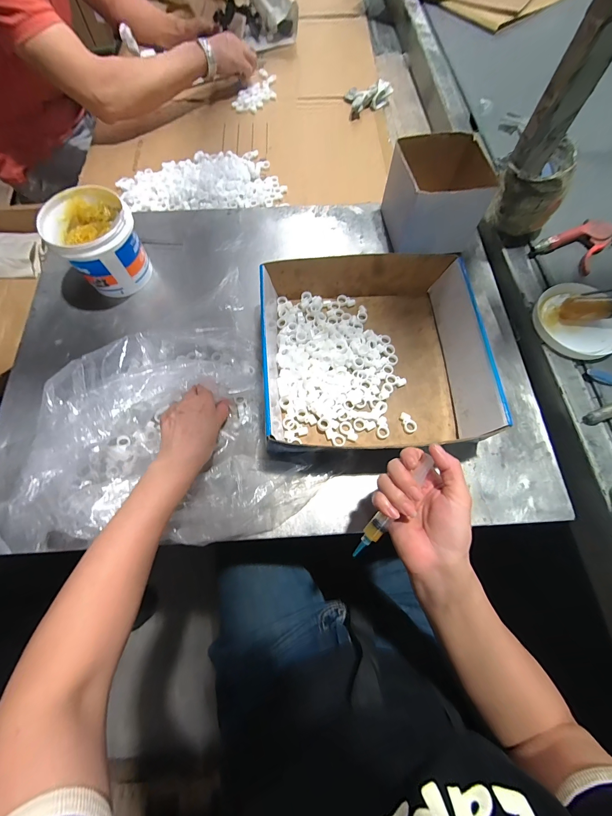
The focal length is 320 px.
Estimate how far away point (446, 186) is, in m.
0.484
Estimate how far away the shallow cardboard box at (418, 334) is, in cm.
46.0
